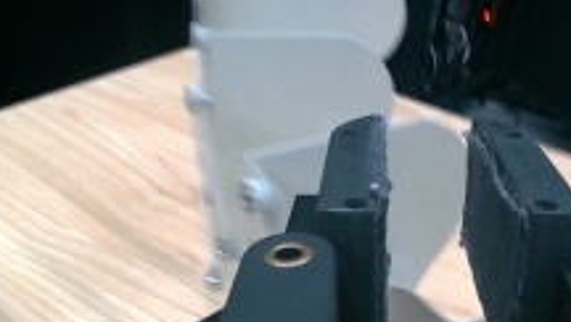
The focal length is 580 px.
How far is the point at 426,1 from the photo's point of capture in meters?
1.498

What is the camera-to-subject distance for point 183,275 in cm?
36.2

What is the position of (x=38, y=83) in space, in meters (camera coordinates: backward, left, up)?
(-1.275, 0.499, 0.162)

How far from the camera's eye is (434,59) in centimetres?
175.0

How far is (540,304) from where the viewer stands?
73 millimetres

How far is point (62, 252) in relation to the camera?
0.382 m

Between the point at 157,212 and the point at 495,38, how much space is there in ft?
5.772

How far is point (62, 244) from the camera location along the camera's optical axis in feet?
1.273

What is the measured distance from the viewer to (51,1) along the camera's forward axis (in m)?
1.227

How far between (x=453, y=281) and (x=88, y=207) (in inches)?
9.93

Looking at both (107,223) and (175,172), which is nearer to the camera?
(107,223)

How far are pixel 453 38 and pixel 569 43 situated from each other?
14.25 inches

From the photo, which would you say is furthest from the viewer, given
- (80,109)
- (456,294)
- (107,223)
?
(80,109)

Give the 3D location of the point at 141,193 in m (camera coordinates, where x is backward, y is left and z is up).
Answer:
(-0.434, 0.100, -0.023)

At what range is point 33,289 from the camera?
1.163 feet

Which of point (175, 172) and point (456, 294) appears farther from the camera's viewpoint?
point (175, 172)

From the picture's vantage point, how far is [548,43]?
167.8 cm

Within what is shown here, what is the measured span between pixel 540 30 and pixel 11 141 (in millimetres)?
1634

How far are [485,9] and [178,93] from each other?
1.609 metres

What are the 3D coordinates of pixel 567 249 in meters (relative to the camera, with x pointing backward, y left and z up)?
(-0.070, -0.036, -0.012)

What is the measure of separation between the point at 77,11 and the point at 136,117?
2.788 feet

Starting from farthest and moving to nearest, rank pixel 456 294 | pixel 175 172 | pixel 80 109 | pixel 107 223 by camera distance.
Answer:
1. pixel 80 109
2. pixel 175 172
3. pixel 107 223
4. pixel 456 294
